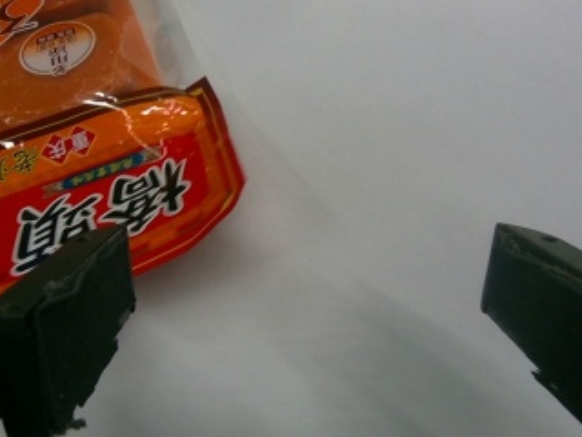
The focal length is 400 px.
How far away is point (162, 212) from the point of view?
13.8 cm

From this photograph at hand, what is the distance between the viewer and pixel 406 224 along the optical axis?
15.8 cm

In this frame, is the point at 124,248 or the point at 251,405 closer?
the point at 124,248

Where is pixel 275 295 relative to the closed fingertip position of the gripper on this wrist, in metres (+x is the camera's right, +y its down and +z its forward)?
(-0.010, 0.022, 0.034)

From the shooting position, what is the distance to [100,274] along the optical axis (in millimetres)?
76

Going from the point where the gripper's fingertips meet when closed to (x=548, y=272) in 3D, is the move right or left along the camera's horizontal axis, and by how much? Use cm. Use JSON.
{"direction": "right", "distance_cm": 4.4}

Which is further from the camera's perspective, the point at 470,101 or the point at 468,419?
the point at 470,101

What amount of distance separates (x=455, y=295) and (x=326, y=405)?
6.0cm

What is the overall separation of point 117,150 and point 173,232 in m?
0.04

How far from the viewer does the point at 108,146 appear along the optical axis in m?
0.14

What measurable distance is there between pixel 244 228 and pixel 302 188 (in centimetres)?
3.0

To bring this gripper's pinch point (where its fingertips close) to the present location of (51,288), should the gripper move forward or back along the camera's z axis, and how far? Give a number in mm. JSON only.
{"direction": "back", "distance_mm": 49}

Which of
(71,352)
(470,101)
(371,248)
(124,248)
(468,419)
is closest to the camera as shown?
(71,352)

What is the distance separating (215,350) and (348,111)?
4.67 inches

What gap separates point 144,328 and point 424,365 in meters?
0.10

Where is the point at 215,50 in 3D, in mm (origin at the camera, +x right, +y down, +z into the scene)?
(-40, -89, 206)

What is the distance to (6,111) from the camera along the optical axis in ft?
0.51

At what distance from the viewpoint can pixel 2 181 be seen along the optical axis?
0.438 feet

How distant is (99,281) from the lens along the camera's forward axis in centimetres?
7.6

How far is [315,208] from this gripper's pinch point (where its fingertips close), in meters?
0.05

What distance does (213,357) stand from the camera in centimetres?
13.8

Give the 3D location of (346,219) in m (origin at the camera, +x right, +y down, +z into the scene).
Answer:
(0.022, 0.000, 0.160)

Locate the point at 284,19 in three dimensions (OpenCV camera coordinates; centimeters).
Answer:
(-0.4, -10.9, 21.5)

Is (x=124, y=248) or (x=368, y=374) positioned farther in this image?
(x=368, y=374)

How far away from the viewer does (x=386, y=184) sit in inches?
6.56

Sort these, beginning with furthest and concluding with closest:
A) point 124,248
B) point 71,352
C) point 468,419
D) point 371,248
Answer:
point 371,248, point 468,419, point 124,248, point 71,352

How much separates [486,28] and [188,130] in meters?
0.17
